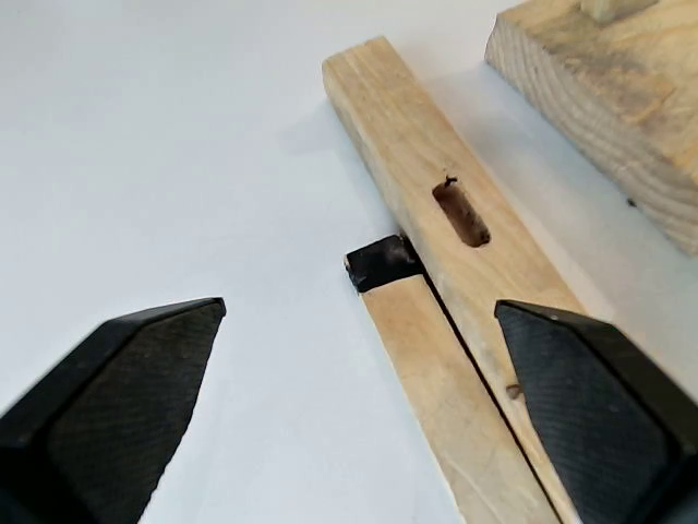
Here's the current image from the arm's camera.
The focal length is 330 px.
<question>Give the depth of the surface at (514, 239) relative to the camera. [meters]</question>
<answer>The depth is 0.133 m.</answer>
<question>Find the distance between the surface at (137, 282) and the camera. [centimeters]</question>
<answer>The camera is 16.6 cm from the surface at (137, 282).</answer>
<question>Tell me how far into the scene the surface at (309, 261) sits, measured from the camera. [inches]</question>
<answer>I'd estimate 6.3 in.</answer>
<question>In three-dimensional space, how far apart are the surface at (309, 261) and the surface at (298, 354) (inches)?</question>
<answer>I get 1.8 in.</answer>
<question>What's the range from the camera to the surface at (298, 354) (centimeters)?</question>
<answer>I'd estimate 14.4 cm.</answer>
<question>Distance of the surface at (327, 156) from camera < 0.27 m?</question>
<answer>yes</answer>
